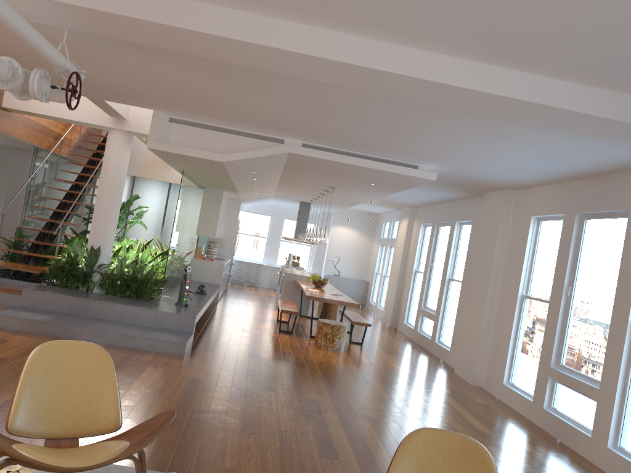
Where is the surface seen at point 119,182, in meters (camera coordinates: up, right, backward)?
(0.73, -2.65, -7.38)

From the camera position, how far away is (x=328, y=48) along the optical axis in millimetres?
3297

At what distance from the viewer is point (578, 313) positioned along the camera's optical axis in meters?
5.66

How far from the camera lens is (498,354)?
7078mm

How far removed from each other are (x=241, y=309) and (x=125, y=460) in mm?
7418

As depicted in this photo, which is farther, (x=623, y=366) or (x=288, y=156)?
(x=288, y=156)

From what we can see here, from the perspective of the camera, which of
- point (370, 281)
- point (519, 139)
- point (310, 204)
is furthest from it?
point (370, 281)

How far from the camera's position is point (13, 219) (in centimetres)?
1147

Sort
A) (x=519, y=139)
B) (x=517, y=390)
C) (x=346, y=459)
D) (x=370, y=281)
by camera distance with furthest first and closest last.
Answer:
(x=370, y=281) → (x=517, y=390) → (x=519, y=139) → (x=346, y=459)

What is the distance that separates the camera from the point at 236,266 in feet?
52.8

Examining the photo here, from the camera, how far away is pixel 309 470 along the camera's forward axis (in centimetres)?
368

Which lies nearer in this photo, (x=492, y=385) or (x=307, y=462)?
(x=307, y=462)

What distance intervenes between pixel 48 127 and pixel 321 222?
891 centimetres

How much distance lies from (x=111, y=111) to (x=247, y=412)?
4258 millimetres

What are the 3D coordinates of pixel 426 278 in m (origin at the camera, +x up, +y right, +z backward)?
(-0.82, 2.15, -10.57)

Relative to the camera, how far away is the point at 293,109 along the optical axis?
5.05 metres

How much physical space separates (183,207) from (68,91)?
17.0 feet

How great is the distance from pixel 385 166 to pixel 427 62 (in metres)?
3.18

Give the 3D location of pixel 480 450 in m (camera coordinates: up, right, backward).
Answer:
(-0.99, 0.76, -2.53)

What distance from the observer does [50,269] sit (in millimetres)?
7236

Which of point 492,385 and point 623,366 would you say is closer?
point 623,366

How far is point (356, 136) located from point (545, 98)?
2530mm

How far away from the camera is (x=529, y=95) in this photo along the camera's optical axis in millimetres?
3425
